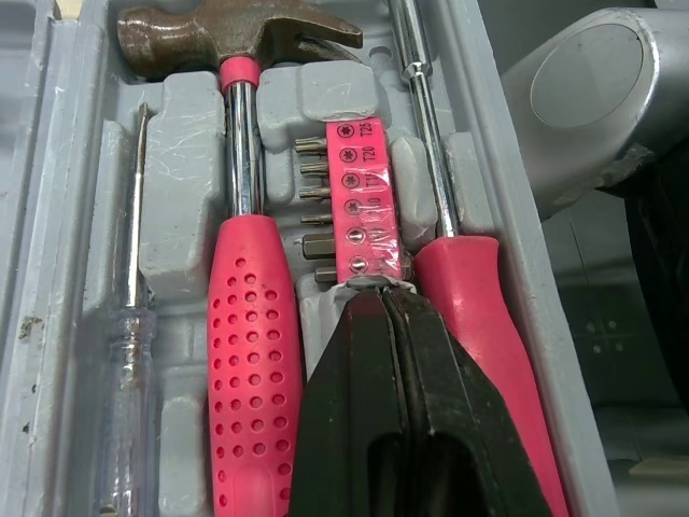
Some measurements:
Q: Depth estimate for the point at [535, 67], please. (in inches) Roughly is fine.
A: 10 inches
Q: How far is it from the pink bit strip located at [362, 182] over to the point at [535, 67] (inches)? Roughly is fine.
A: 8 inches
Q: Compute the depth of the point at [182, 115] in camera coordinates. (in inches) Roughly is fine.
A: 5 inches
